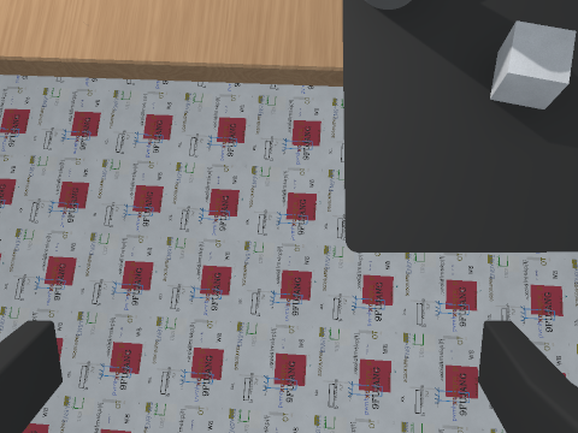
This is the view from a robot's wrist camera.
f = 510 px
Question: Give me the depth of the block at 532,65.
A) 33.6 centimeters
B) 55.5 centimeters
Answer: A

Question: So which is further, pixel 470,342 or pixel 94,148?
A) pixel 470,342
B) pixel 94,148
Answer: B

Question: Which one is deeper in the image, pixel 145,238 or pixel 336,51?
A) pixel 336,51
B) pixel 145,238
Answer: B

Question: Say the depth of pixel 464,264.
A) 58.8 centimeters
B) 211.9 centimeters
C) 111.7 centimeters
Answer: C

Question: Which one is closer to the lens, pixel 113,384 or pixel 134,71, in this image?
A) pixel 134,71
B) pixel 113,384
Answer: A

